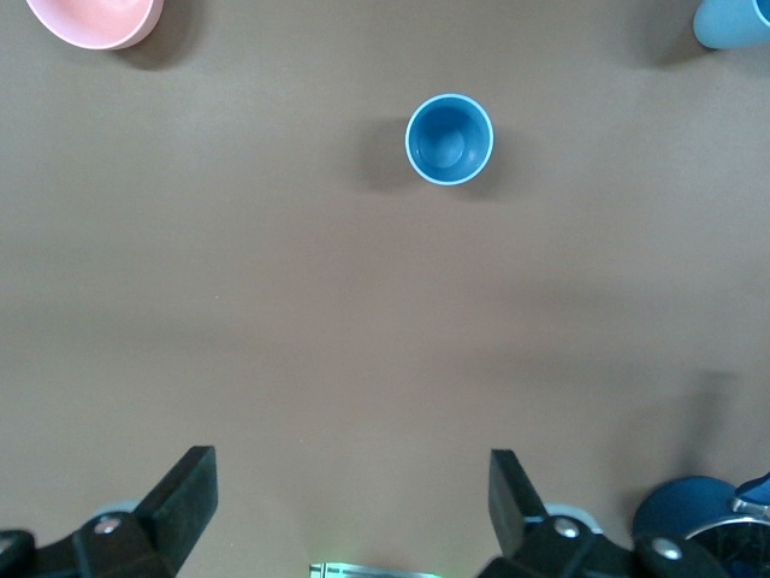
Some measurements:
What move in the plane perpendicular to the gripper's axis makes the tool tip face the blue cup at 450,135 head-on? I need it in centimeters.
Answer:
8.3 centimetres to the right and 18.9 centimetres up to line up with the blue cup at 450,135.
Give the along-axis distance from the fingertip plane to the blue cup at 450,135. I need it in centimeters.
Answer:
Estimated 37.3 centimetres.
